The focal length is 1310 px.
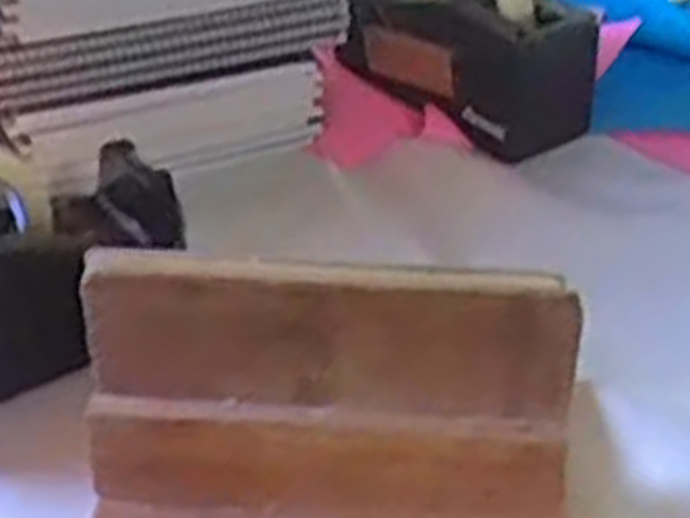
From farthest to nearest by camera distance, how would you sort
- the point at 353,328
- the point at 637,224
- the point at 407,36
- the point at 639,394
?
the point at 407,36 → the point at 637,224 → the point at 639,394 → the point at 353,328

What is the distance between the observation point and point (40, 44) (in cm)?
75.1

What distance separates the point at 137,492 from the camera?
56.6 cm

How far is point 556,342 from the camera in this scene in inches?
20.95

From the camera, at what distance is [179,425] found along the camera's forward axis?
55.7cm

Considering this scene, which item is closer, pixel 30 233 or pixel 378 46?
pixel 30 233

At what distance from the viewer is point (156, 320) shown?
542mm

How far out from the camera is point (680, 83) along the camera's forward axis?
899mm

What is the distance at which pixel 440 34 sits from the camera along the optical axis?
0.865 metres

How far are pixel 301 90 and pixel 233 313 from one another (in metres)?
0.333

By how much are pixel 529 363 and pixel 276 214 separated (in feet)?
1.243

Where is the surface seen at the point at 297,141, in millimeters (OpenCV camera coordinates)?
(-31, -76, 847)

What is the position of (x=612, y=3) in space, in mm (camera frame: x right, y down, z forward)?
(183, -175, 891)

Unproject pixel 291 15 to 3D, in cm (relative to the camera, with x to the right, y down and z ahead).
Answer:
(-3.3, -15.0, 80.4)

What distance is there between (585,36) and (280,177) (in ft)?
0.716

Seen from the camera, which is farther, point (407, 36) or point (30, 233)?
point (407, 36)

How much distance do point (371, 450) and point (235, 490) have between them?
61 mm

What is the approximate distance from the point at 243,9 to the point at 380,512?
34.8cm

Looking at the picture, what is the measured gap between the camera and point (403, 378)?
0.543 metres

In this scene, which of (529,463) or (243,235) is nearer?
(529,463)

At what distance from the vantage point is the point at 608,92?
92.7 centimetres

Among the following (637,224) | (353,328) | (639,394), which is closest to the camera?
(353,328)

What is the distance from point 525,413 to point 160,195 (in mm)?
230
